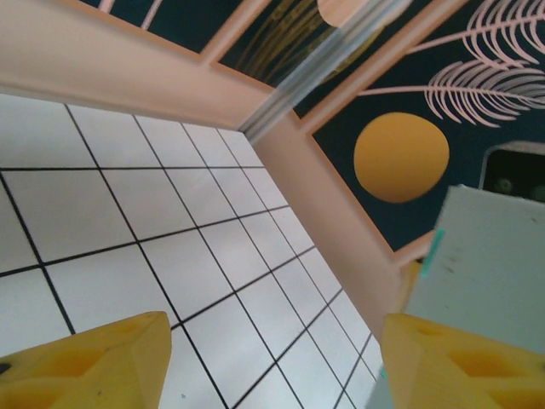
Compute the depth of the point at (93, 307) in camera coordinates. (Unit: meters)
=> 0.294
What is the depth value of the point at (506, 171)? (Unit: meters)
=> 0.180
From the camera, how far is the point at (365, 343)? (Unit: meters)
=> 0.616
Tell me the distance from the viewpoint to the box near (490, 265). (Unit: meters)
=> 0.123
